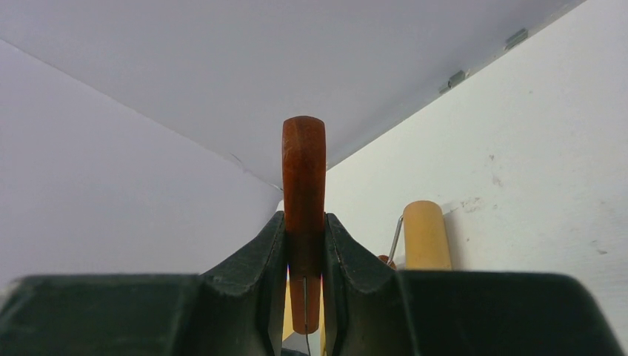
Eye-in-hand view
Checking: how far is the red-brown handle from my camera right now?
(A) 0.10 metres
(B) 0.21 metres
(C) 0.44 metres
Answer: A
